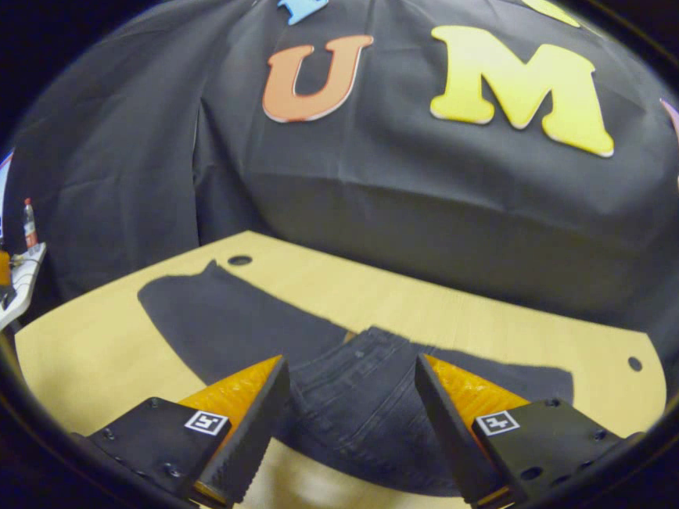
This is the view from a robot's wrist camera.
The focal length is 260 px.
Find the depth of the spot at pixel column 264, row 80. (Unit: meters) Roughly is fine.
0.50
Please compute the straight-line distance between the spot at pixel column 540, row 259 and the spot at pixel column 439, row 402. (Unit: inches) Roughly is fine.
16
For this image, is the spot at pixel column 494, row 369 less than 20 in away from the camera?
yep
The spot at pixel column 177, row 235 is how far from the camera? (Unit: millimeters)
751
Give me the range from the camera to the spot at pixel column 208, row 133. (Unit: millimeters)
655
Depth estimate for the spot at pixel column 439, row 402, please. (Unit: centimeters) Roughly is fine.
9
